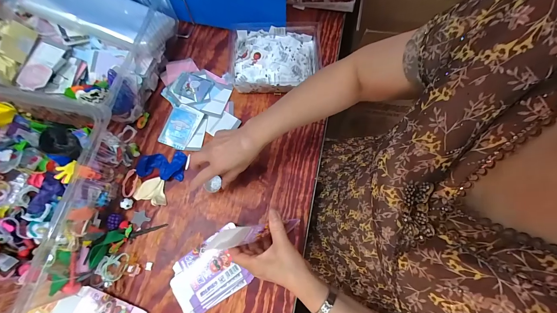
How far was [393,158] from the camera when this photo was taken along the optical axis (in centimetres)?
27.0

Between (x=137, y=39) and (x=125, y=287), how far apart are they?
0.51m

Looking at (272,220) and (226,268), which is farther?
(226,268)

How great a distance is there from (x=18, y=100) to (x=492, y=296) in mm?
703

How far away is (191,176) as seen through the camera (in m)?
0.52

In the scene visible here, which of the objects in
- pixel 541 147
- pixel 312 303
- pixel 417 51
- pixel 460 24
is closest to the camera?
pixel 541 147

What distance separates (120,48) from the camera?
0.54 meters

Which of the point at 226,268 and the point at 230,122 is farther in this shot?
the point at 230,122

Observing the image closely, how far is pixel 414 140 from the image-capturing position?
24.7 cm

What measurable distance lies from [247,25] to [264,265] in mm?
519

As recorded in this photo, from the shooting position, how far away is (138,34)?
1.737 feet

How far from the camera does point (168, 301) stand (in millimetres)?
450

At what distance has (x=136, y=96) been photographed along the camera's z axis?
1.756ft

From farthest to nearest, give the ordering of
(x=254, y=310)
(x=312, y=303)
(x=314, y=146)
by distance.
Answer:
(x=314, y=146), (x=254, y=310), (x=312, y=303)

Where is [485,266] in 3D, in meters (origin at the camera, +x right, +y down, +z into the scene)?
(0.151, 0.080, 0.179)

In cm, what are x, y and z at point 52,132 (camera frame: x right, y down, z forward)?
(-40.6, -4.3, 43.8)

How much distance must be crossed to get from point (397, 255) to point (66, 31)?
2.476 ft

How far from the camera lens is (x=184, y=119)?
0.56 meters

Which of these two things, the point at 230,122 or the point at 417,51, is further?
the point at 230,122

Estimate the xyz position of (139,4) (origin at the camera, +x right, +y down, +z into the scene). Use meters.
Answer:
(-0.342, -0.376, 0.602)

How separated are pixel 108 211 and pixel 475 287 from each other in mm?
582

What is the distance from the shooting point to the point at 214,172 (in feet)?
1.38

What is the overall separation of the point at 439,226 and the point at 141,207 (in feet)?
1.69
